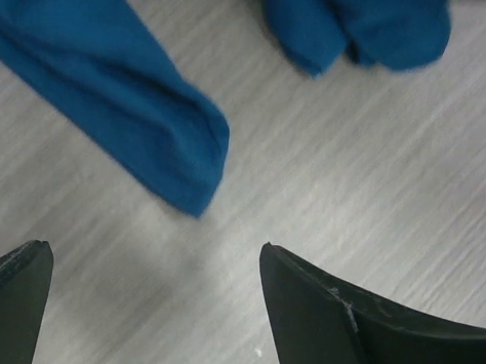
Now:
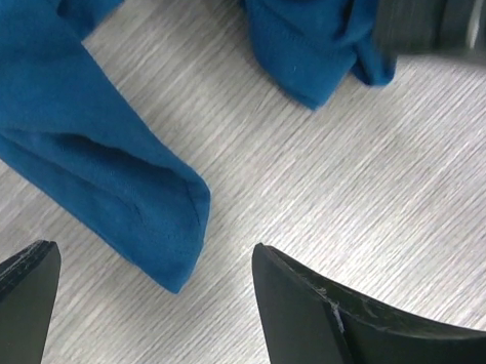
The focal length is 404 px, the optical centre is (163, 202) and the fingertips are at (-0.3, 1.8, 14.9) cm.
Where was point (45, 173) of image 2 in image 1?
[76, 101]
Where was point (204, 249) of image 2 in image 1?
[221, 182]
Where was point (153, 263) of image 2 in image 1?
[176, 189]
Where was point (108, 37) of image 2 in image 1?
out of view
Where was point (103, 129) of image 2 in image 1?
[141, 56]
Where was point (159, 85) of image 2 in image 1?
[183, 29]
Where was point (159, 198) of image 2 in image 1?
[185, 127]
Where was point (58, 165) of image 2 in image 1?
[94, 89]
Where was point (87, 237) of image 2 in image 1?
[111, 167]
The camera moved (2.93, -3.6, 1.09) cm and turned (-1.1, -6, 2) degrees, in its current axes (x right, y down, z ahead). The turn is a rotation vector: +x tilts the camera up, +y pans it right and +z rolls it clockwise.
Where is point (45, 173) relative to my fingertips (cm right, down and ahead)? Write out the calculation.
Same point in image 1: (76, 101)
Lens distortion: small
Corrected for the turn = (76, 101) rotated by (1.1, 6, -2) degrees = (116, 97)
Shift in y = 97 - 173 = -76 px
Pixels from centre = 97 - 202 = -105 px
Depth = (focal length × move down - pixels from centre × move ahead) / shift = (404 × (-3.6) - (-105) × 1.09) / (-76) = (-1454.4 - (-114.45)) / (-76) = -1339.95 / (-76) = 17.6 cm
Right of the camera = (x - centre x) × depth / focal length = (45 - 163) × 17.6 / 404 = -5.1 cm
Down from the camera = (y - centre y) × depth / focal length = (173 - 202) × 17.6 / 404 = -1.3 cm
Offset = (right, down, depth) - fingertips = (-5.1, -1.3, 17.6) - (-0.3, 1.8, 14.9) = (-4.8, -3.1, 2.7) cm
Between the fingers? no
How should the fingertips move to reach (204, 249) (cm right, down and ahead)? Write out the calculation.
Same point in image 1: (221, 182)
Lens distortion: small
Corrected for the turn = (221, 182) rotated by (1.1, 6, -2) degrees = (264, 171)
Shift in y = 171 - 249 = -78 px
Pixels from centre = 171 - 202 = -31 px
Depth = (focal length × move down - pixels from centre × move ahead) / shift = (404 × (-3.6) - (-31) × 1.09) / (-78) = (-1454.4 - (-33.79)) / (-78) = -1420.61 / (-78) = 18.2 cm
Right of the camera = (x - centre x) × depth / focal length = (204 - 163) × 18.2 / 404 = 1.8 cm
Down from the camera = (y - centre y) × depth / focal length = (249 - 202) × 18.2 / 404 = 2.1 cm
Offset = (right, down, depth) - fingertips = (1.8, 2.1, 18.2) - (-0.3, 1.8, 14.9) = (2.1, 0.3, 3.3) cm
Between the fingers? no
